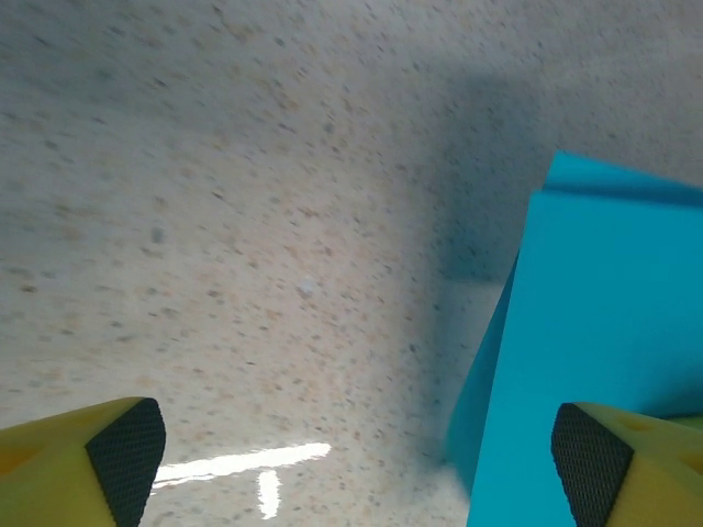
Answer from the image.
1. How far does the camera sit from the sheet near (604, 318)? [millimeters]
About 155 millimeters
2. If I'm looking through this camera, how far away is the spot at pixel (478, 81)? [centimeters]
About 23.9 centimeters
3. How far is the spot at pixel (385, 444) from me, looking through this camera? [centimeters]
About 22.0 centimeters
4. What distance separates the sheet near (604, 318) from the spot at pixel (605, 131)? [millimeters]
About 229 millimeters
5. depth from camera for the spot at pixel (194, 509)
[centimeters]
About 16.7 centimeters
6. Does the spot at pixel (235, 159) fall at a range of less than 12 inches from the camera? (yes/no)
Yes
